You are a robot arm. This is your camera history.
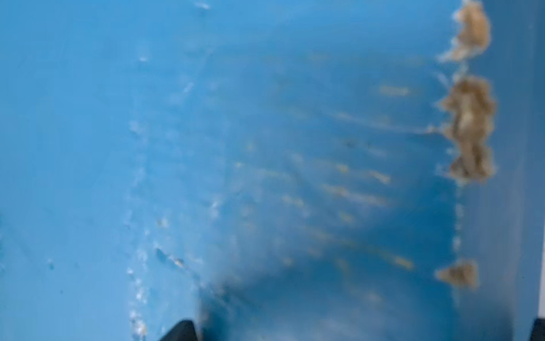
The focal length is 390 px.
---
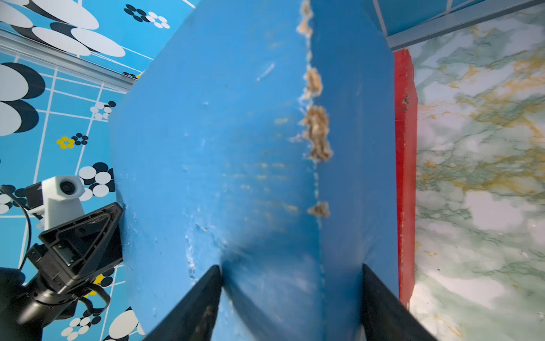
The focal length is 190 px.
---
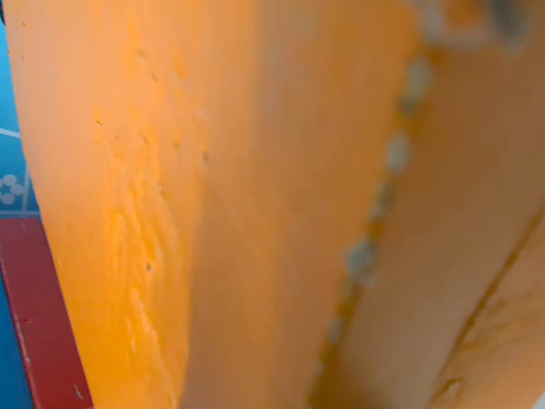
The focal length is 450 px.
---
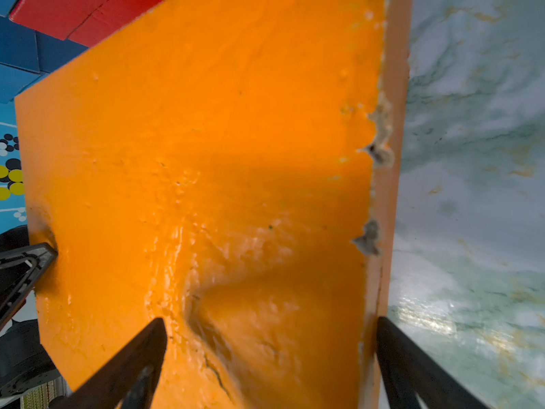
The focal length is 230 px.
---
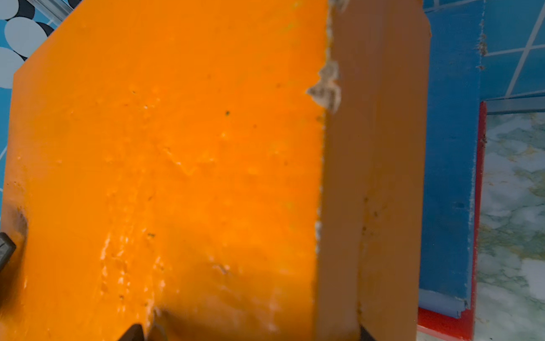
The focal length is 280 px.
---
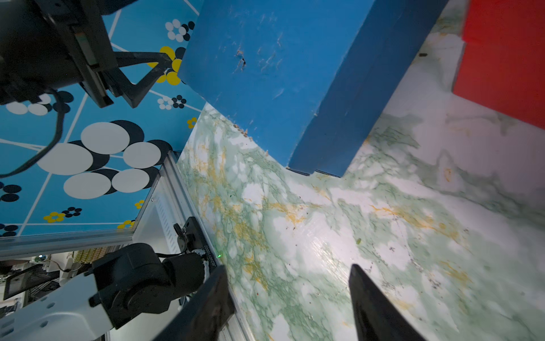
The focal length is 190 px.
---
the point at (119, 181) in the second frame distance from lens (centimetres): 26.0
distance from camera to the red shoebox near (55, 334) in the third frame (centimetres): 33.7
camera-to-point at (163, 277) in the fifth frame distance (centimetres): 8.5
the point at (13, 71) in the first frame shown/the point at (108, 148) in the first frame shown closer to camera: point at (108, 148) in the first frame shown
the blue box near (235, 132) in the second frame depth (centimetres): 7.0
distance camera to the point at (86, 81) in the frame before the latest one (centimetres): 13.9
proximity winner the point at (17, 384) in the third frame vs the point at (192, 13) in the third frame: point at (192, 13) in the third frame
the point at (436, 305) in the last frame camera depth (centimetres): 17.3
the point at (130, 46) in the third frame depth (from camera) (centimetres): 8.9
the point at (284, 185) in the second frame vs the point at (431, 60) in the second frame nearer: point at (284, 185) in the second frame
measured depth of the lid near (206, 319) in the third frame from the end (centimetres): 10.0
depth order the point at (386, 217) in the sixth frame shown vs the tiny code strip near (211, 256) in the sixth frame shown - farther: tiny code strip near (211, 256) in the sixth frame shown
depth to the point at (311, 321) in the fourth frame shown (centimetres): 7.6
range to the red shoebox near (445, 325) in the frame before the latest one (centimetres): 28.0
